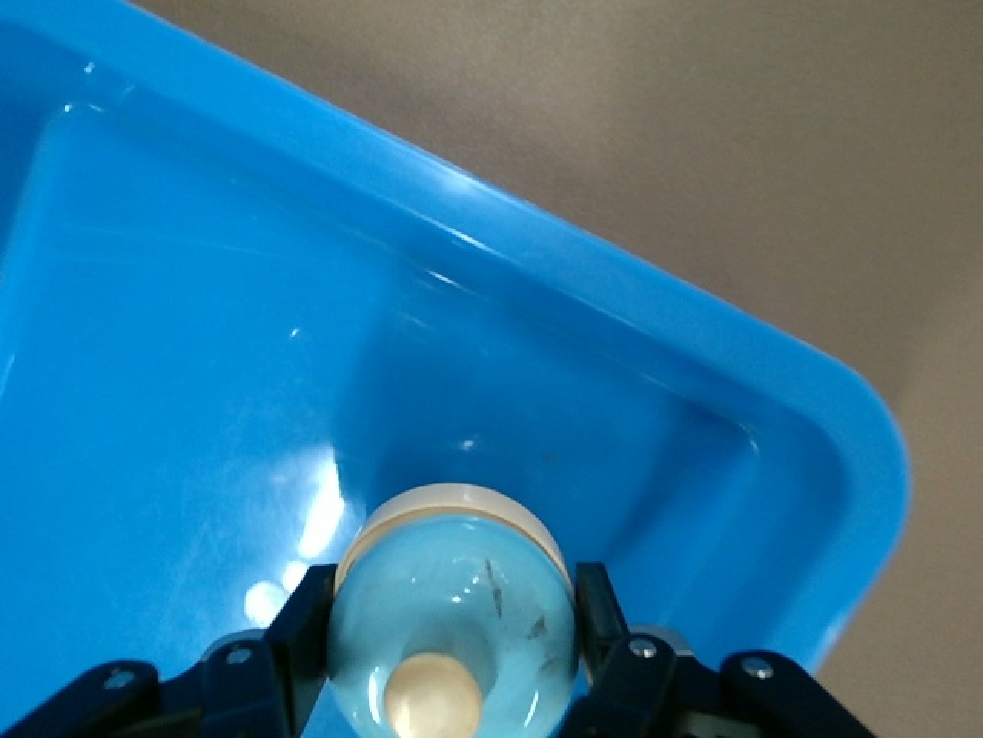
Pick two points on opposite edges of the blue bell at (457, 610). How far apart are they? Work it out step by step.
True span ≈ 5.4 cm
Opposite edges: (332, 610), (575, 610)
Span in the image = 575 - 332 = 243 px
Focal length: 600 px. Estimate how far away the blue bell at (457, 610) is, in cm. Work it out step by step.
Distance from the camera = focal length * true span / span in the image = 600 * 5.4 / 243 = 13.3 cm
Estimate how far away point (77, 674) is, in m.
0.19
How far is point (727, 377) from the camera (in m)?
0.14
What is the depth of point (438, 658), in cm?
11.7
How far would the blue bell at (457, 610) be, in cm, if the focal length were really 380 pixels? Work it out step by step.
Distance from the camera = focal length * true span / span in the image = 380 * 5.4 / 243 = 8.4 cm
